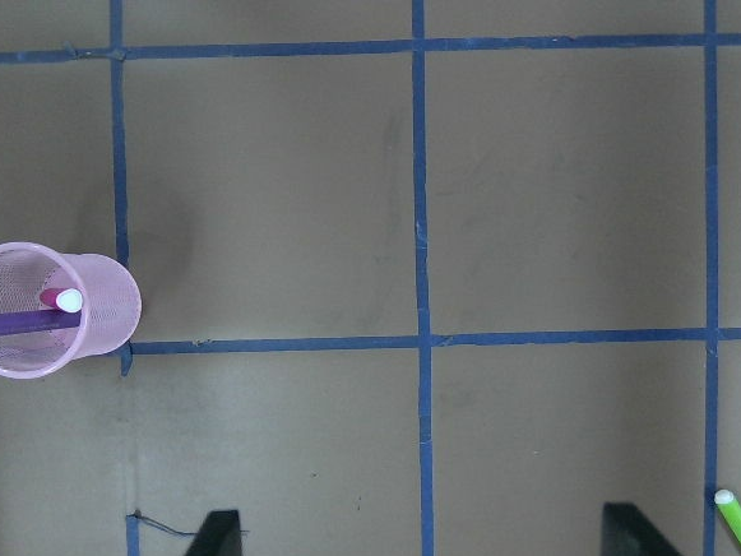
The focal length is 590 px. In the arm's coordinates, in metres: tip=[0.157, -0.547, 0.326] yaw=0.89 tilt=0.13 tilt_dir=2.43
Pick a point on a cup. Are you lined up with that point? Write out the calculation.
Cup: pixel (103, 313)
Spot straight below the gripper: (388, 382)
Error right in the image ≈ -0.198 m
Error up in the image ≈ 0.061 m
Image right, in the arm's axes = (cos(yaw), sin(yaw)) = (cos(0.89), sin(0.89)) = (0.629, 0.777)
Image up, in the arm's axes = (-sin(yaw), cos(yaw)) = (-0.777, 0.629)
Move = error right × image right + error up × image up = -0.198 × (0.629, 0.777) + 0.061 × (-0.777, 0.629) = (-0.172, -0.115) m
New position = tip + move = (0.157, -0.547) + (-0.172, -0.115) = (-0.015, -0.662) m
Length of the move = √((-0.172)² + (-0.115)²) = 0.207 m
Lined up (within 0.02 m)? 0.207 ≥ 0.02, so no
